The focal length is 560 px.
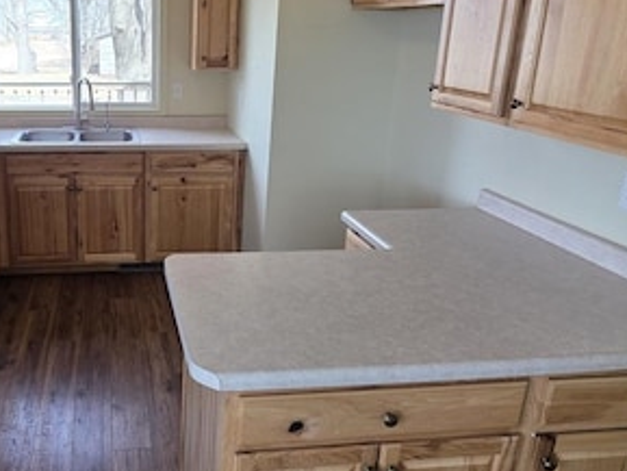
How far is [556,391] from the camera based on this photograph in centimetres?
161

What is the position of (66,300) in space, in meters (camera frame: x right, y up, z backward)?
(-1.57, -0.42, -3.35)

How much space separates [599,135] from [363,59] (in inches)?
68.7

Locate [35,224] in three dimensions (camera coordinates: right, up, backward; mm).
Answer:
(-1836, 59, -3393)

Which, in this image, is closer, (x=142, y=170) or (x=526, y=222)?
(x=526, y=222)

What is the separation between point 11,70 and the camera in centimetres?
361

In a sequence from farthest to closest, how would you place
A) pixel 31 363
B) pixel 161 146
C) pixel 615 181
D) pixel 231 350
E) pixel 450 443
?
pixel 161 146 > pixel 31 363 > pixel 615 181 > pixel 450 443 > pixel 231 350

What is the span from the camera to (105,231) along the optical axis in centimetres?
358

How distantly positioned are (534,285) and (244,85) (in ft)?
7.98

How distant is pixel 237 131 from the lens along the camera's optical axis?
3.99 meters

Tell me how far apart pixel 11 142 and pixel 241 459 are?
2.88 meters

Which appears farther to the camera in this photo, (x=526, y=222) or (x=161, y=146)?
(x=161, y=146)

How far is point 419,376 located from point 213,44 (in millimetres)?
2996

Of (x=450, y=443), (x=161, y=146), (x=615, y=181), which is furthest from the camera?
(x=161, y=146)

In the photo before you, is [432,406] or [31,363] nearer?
[432,406]

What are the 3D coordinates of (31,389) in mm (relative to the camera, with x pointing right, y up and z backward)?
(-1343, -740, -2506)

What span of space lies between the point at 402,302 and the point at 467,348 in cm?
23

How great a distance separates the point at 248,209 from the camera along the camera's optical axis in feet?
12.3

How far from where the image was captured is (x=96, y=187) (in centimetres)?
345

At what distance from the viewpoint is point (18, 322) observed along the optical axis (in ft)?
9.92

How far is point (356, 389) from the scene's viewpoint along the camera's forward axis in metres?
1.43

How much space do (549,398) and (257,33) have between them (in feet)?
8.48

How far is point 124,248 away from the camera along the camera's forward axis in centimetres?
367
